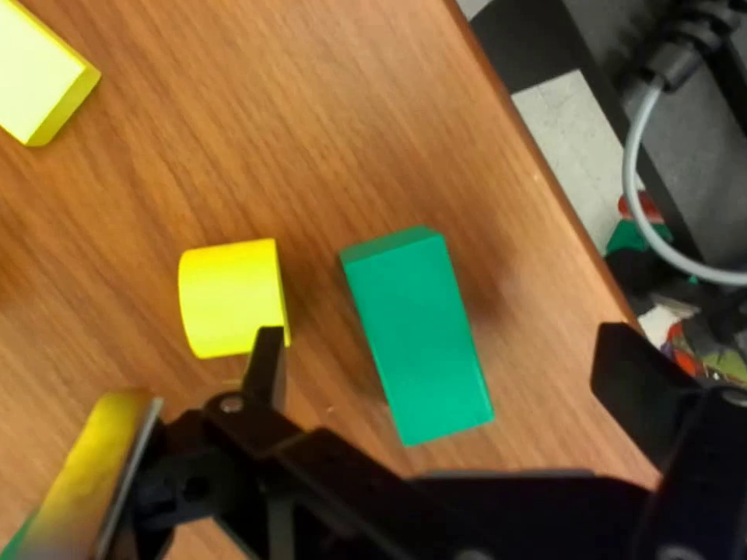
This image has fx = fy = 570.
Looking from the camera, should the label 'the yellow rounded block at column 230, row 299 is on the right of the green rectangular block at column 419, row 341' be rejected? yes
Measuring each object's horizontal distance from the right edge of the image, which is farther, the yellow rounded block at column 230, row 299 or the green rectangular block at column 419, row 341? the yellow rounded block
